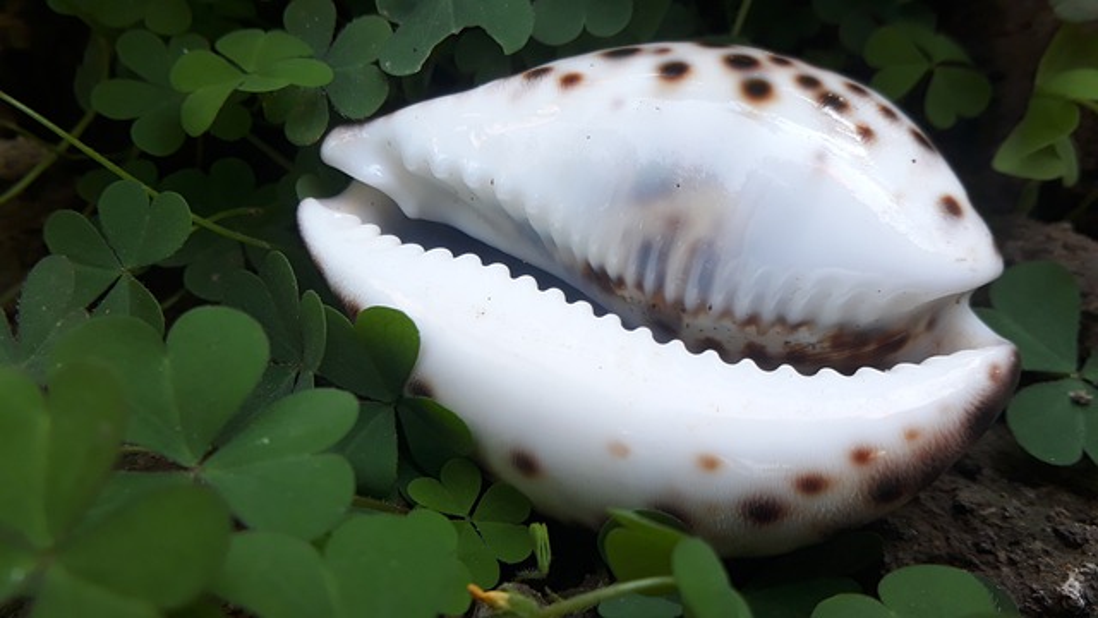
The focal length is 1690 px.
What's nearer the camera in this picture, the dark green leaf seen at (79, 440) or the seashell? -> the dark green leaf
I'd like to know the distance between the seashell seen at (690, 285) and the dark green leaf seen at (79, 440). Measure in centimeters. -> about 8.2 centimeters
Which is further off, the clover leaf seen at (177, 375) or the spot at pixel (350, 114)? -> the spot at pixel (350, 114)
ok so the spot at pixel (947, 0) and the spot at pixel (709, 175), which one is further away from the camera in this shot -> the spot at pixel (947, 0)
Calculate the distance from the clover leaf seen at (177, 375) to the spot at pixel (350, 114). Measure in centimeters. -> about 6.3 centimeters
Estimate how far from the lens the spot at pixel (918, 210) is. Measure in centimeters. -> about 20.2 centimeters
